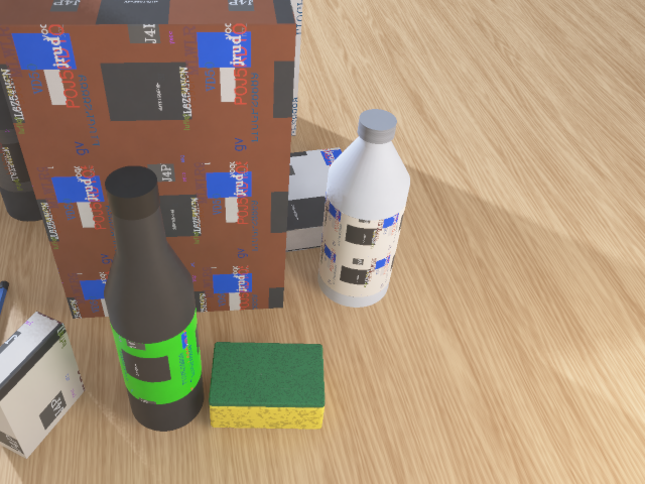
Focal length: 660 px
**Question:** Depth comparison between the box at 28,383 and the bottle at 363,214: which is farther?
**Answer:** bottle

**Question:** I'd like the distance from the camera to the surface at 363,275. Use cm. Roughly is fine. Just the number.
**Answer:** 60

**Question:** distance camera the surface at 389,228
Use cm. Roughly is fine. Just the number.
**Answer:** 56

**Question:** What distance is the surface at 296,322 from the camera at in cm? Roughly is fine. Just the number.
**Answer:** 61

